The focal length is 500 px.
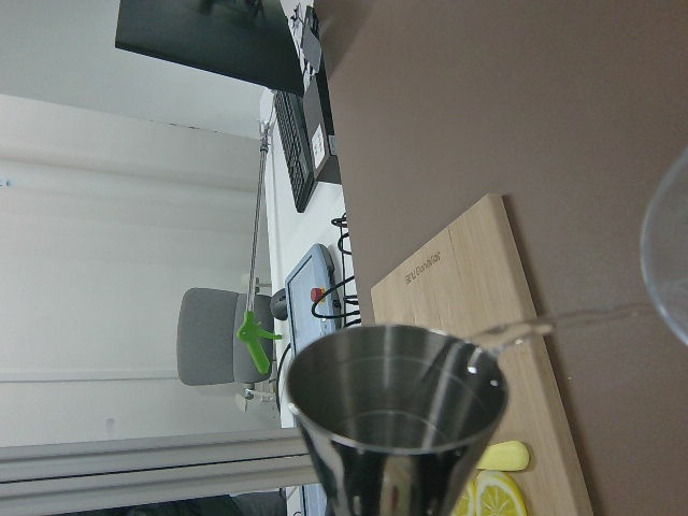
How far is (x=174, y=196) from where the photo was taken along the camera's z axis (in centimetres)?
257.3

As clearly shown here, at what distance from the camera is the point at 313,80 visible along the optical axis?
1.06 m

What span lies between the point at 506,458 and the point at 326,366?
0.855 feet

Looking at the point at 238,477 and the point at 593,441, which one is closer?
the point at 593,441

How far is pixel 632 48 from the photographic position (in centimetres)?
35.5

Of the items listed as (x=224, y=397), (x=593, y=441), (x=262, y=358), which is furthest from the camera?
(x=224, y=397)

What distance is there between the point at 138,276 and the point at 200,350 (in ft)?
1.95

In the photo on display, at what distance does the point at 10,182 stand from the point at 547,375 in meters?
2.60

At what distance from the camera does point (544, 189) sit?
42.0cm

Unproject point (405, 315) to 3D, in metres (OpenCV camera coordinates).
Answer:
(0.070, 0.062, 0.571)

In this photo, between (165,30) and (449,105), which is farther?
(165,30)

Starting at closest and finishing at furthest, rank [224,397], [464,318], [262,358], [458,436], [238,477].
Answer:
[458,436] → [464,318] → [238,477] → [262,358] → [224,397]

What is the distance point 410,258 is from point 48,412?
85.52 inches

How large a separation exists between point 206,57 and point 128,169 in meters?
1.75

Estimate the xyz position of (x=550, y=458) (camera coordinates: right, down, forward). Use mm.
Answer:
(155, 149, 375)

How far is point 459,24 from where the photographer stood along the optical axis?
54.4 cm

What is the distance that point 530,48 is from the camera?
0.45m

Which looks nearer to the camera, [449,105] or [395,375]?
[395,375]

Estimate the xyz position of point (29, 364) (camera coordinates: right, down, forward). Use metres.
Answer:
(-1.378, 0.455, 2.180)

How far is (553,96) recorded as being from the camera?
418 mm

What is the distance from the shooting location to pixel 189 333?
7.341 feet

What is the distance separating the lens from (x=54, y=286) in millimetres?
2351

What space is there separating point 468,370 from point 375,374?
0.04 metres
